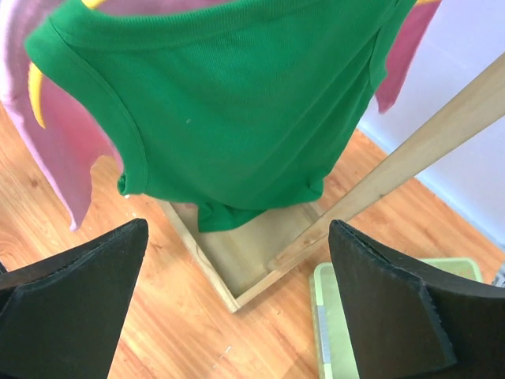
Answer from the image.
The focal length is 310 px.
Depth of the pink garment at column 402, row 53 from the viewer (centimetres)?
Answer:
34.3 cm
Gripper needs to go left or right to reach the pink garment at column 402, row 53?
Answer:
right
